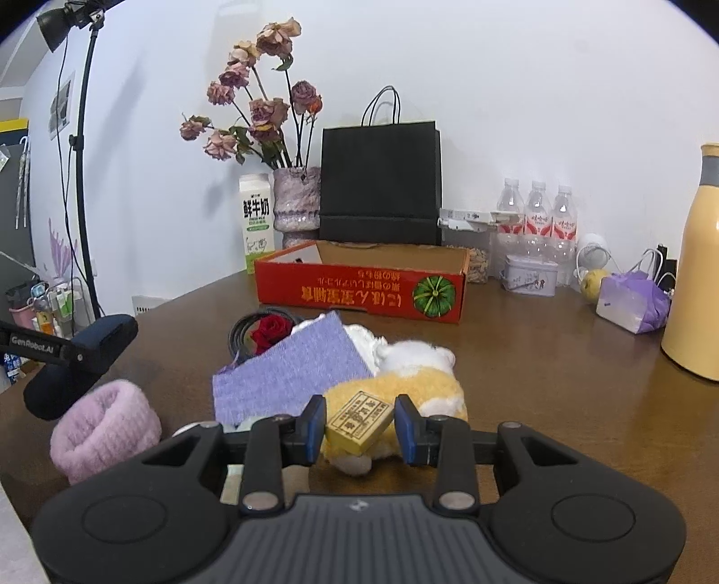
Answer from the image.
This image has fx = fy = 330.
Distance from point (172, 67) to point (426, 50)? I need it in cm. Digits only.
Answer: 88.0
Of point (426, 50) and point (289, 457), which sits deeper in the scene?
Answer: point (426, 50)
Compared with point (287, 251), is point (172, 67) closer to the camera?
Answer: no
How much distance separates the camera from point (620, 201)? I need it in cm. Digits only.
Answer: 55.6
How far does the camera sit from point (76, 378)? I need it in cm. Digits only.
Answer: 19.3
From where this photo was taken, how far away is point (471, 148)? I need it in cm. Digits only.
Answer: 64.1
